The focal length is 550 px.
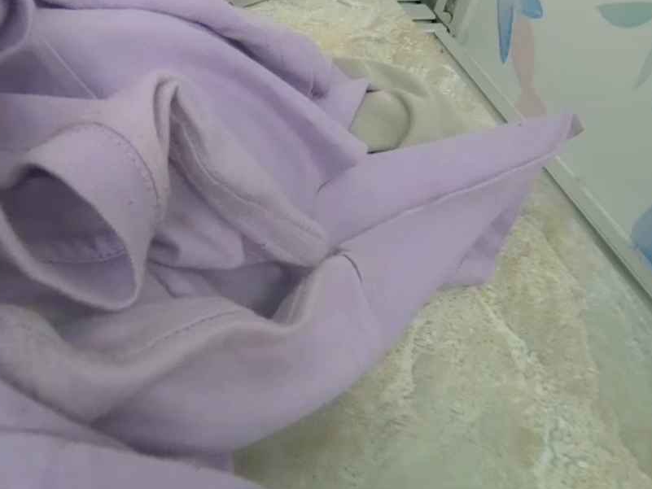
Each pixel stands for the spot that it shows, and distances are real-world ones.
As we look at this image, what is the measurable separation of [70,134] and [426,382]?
154 mm

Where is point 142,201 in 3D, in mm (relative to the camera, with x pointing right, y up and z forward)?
(-41, 9, 116)

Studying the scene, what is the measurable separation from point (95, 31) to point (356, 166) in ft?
0.400

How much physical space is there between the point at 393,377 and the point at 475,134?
4.81 inches

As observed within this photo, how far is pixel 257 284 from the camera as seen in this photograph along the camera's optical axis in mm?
168

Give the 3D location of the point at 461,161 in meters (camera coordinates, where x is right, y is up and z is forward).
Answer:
(0.059, 0.036, 0.263)

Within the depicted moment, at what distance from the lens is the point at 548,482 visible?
20.1 centimetres

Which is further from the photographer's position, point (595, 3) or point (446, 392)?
point (595, 3)

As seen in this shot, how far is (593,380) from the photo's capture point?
233 millimetres

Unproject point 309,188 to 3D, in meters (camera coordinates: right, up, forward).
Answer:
(-0.009, 0.022, 0.224)

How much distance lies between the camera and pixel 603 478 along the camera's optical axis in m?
0.207

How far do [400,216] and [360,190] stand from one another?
0.021 metres

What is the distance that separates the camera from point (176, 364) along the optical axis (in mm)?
110

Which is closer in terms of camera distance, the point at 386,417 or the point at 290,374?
the point at 290,374

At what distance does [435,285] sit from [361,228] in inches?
1.41

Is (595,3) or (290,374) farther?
(595,3)

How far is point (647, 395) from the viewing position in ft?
0.770

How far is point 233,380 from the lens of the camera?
5.10 inches

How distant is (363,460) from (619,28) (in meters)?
0.300

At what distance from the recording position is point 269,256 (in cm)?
16.6

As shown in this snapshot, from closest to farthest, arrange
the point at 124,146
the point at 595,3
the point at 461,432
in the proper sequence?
the point at 124,146 < the point at 461,432 < the point at 595,3

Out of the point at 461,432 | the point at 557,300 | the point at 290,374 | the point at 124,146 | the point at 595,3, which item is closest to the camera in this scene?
the point at 124,146

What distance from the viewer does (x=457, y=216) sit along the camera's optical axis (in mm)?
241
